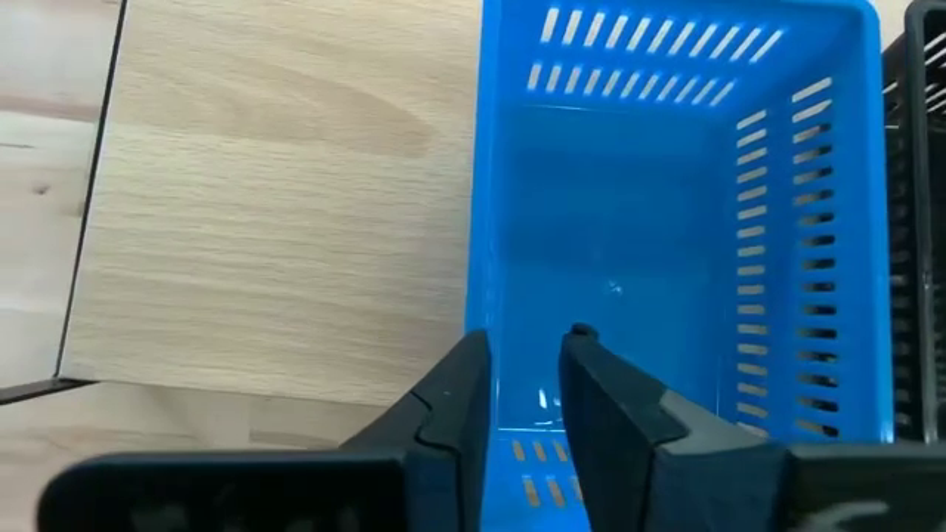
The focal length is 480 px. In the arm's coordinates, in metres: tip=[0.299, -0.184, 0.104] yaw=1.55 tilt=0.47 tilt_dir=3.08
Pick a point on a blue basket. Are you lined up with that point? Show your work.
Blue basket: at (649, 281)
Where the gripper would land: (506, 338)
Gap right in the image ≈ 0.056 m
Gap up in the image ≈ 0.021 m
Image right, in the arm's axes = (cos(yaw), sin(yaw)) = (cos(1.55), sin(1.55)) = (0.021, 1.000)
Image up, in the arm's axes = (-sin(yaw), cos(yaw)) = (-1.000, 0.021)
Move = gap right × image right + gap up × image up = 0.056 × (0.021, 1.000) + 0.021 × (-1.000, 0.021) = (-0.020, 0.056) m
Target = tip + move = (0.299, -0.184) + (-0.020, 0.056) = (0.279, -0.128) m
Distance to move = √((-0.020)² + 0.056²) = 0.059 m
Lined up (within 0.02 m)? 0.059 ≥ 0.02, so no
